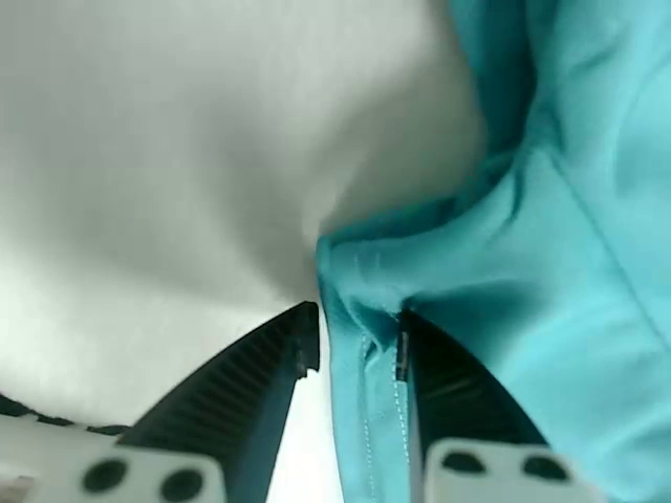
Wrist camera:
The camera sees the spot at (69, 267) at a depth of 11 centimetres.
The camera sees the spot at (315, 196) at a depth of 10 centimetres.
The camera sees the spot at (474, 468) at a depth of 7 centimetres.
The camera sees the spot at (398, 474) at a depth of 14 centimetres.
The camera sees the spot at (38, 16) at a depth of 9 centimetres.
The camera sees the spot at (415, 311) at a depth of 12 centimetres.
